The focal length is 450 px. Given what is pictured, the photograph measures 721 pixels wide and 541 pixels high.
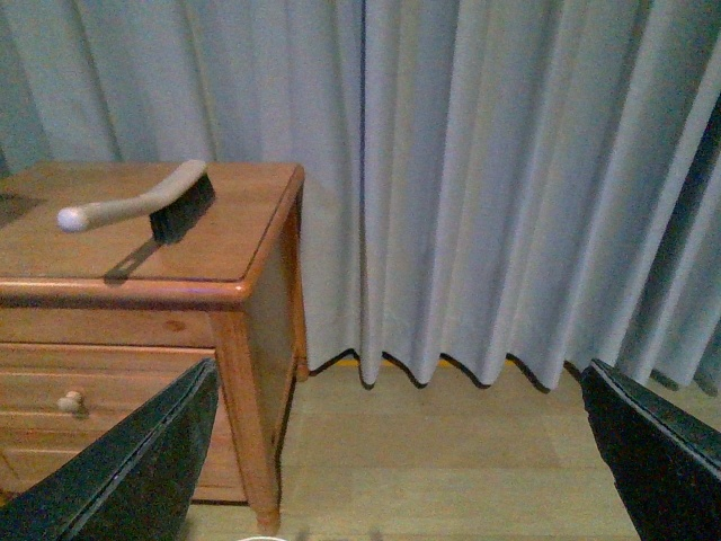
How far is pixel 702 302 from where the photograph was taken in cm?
90.5

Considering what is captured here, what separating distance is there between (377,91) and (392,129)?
0.208 ft

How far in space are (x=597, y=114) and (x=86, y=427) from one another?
2.910 ft

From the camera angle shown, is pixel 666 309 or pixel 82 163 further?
pixel 666 309

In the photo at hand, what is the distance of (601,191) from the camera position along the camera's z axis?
0.762m

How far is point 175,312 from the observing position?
472 millimetres

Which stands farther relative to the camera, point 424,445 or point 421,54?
point 424,445

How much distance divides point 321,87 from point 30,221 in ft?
1.442

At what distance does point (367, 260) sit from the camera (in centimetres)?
82.7

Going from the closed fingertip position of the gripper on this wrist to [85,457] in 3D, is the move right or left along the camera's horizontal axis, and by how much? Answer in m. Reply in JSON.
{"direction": "left", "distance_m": 0.052}

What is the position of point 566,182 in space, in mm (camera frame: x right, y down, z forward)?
(369, -168, 803)

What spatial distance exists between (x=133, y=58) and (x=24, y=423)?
0.537 m

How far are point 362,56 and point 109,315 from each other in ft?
1.653

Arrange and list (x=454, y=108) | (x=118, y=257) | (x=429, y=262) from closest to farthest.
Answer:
(x=118, y=257), (x=454, y=108), (x=429, y=262)

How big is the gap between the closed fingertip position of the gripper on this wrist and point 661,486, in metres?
0.052

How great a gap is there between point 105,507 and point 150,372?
0.498m

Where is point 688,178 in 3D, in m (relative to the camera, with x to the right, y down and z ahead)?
(0.582, -0.172, 0.788)

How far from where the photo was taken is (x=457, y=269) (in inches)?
35.38

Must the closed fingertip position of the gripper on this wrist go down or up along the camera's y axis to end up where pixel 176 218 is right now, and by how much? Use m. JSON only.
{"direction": "up", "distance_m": 0.092}

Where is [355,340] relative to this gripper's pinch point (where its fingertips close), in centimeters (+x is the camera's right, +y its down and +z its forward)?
(-2.0, 12.2, 88.8)

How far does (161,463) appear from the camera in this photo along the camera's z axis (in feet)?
0.257

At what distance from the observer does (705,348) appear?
1.008 meters

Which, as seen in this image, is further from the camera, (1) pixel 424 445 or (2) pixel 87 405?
(1) pixel 424 445

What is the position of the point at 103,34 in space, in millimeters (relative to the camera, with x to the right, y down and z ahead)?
(-390, -365, 672)

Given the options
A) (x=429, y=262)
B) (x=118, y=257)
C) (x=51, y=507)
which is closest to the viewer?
(x=51, y=507)

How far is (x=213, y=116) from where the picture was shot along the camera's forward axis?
75.5cm

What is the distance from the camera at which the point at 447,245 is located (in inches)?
31.86
